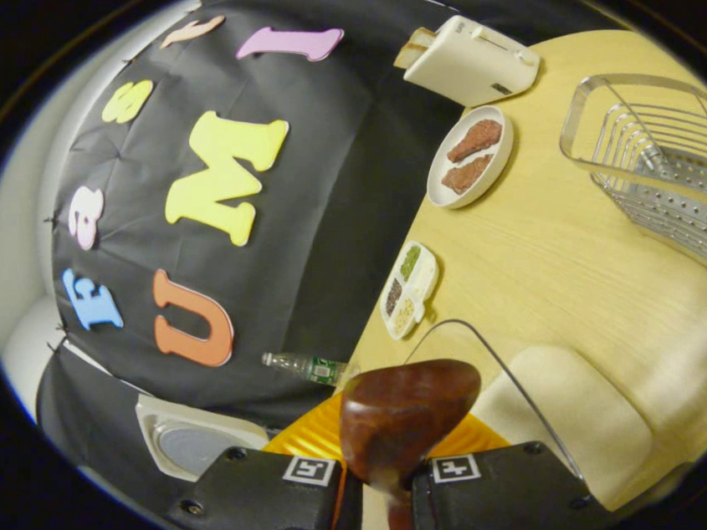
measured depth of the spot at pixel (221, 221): 0.646 meters
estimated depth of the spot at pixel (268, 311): 0.674 meters
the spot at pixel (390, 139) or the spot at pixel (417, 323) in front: the spot at pixel (417, 323)
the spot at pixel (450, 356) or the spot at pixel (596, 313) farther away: the spot at pixel (450, 356)
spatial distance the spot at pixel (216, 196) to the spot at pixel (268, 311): 0.372 meters
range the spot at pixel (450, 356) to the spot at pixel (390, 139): 0.561 meters
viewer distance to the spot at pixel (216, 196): 0.635 meters
